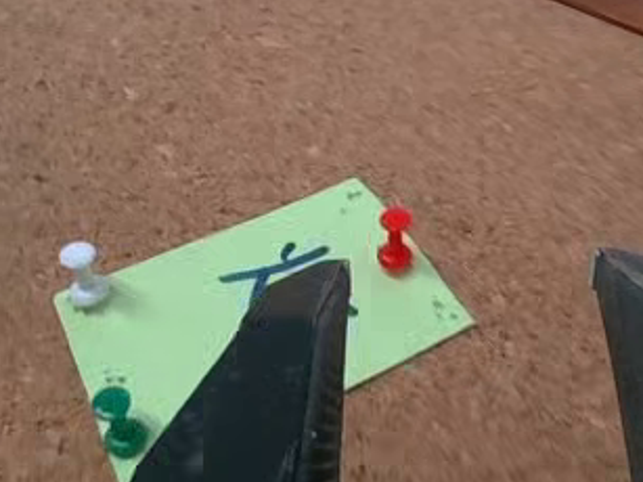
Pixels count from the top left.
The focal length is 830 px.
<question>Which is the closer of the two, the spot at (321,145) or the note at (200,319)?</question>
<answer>note at (200,319)</answer>
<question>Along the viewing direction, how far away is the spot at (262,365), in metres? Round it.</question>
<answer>0.07</answer>
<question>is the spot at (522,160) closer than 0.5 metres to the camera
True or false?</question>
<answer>true</answer>
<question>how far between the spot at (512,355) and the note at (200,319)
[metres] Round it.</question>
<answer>0.06</answer>
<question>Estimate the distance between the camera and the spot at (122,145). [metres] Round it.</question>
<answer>0.21</answer>
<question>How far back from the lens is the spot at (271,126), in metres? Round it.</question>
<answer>0.21</answer>
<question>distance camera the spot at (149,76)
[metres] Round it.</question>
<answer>0.23</answer>
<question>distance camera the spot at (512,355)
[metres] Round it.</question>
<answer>0.17</answer>
